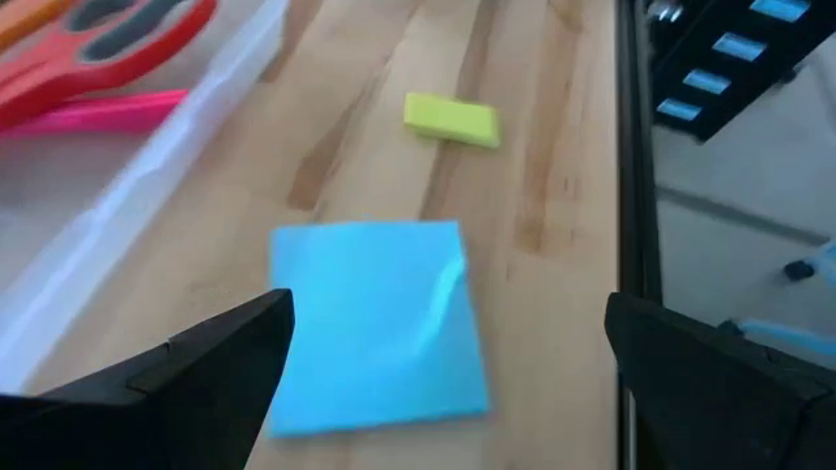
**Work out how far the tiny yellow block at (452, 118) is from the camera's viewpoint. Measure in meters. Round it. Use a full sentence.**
The tiny yellow block at (452, 118) has a depth from the camera of 0.22 m.

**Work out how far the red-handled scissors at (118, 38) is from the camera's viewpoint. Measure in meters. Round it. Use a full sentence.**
The red-handled scissors at (118, 38) has a depth from the camera of 0.17 m.

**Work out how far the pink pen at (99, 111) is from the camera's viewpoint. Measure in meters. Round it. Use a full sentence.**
The pink pen at (99, 111) has a depth from the camera of 0.17 m.

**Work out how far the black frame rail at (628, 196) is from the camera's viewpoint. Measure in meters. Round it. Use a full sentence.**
The black frame rail at (628, 196) has a depth from the camera of 0.22 m.

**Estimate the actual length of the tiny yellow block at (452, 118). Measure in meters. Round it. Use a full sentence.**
Taking its longest dimension, the tiny yellow block at (452, 118) measures about 0.05 m.

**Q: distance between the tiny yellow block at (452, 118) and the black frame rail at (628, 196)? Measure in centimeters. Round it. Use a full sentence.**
The black frame rail at (628, 196) lies at a distance from the tiny yellow block at (452, 118) of about 10 cm.

